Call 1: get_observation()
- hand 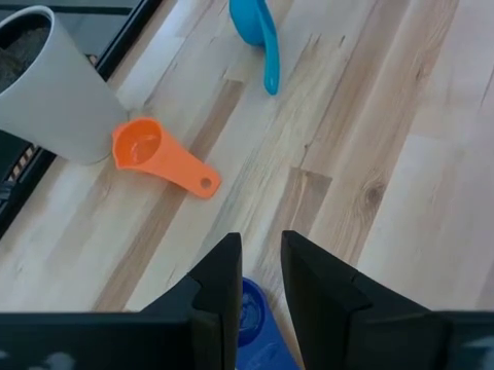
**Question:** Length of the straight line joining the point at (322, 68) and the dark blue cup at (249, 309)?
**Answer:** 252 millimetres

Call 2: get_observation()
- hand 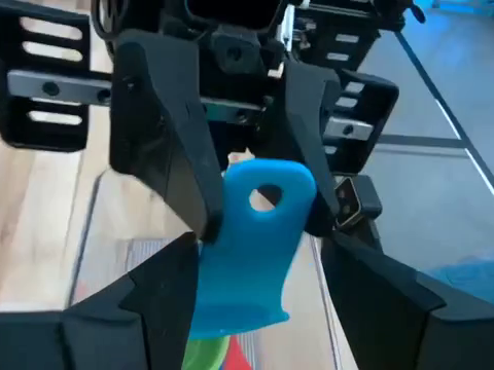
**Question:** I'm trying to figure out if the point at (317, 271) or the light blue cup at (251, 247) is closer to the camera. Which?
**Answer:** the light blue cup at (251, 247)

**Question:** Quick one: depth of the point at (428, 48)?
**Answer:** 2926 millimetres

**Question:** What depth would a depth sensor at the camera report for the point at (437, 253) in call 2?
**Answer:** 1718 millimetres

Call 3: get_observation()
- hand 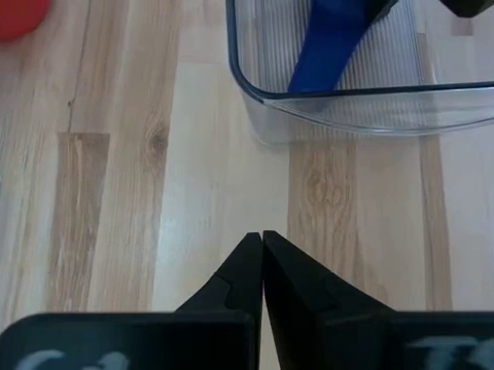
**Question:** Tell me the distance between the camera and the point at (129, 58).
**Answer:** 254 millimetres

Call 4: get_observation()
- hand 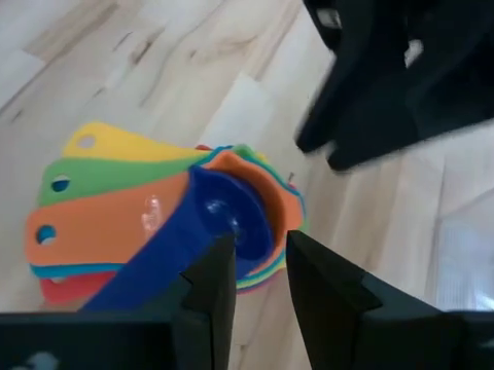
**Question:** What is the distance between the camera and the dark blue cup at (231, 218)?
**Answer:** 167 millimetres

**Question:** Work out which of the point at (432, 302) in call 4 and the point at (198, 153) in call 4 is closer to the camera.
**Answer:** the point at (198, 153) in call 4

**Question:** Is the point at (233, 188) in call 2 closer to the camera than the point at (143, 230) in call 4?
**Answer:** yes

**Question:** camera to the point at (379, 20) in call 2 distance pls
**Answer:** 682 millimetres

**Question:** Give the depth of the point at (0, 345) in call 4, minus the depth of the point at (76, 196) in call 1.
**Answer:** -363 millimetres

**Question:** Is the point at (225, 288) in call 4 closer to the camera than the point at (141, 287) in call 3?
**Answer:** yes

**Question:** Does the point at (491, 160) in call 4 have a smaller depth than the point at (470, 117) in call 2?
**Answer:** yes

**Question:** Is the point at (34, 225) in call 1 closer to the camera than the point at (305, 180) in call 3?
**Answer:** no

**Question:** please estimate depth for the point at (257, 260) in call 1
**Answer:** 287 millimetres

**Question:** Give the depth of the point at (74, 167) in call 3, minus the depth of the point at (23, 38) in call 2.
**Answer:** 113 millimetres

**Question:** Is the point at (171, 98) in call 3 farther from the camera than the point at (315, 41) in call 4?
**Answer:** no

